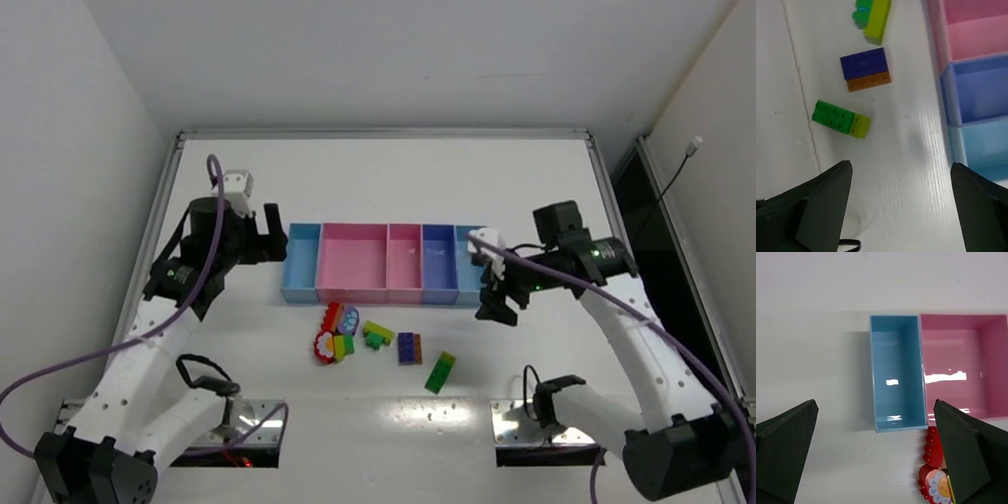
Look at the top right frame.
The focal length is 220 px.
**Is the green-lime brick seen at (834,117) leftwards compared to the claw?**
Yes.

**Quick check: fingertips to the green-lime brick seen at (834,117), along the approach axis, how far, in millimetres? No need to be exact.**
Roughly 141 millimeters ahead of the tips.

